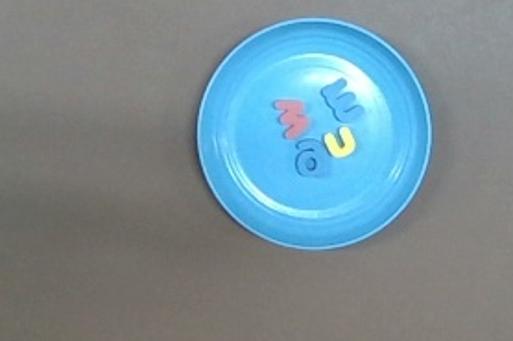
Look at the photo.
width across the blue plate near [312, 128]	19.7 centimeters.
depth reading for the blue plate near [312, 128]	62.1 centimeters.
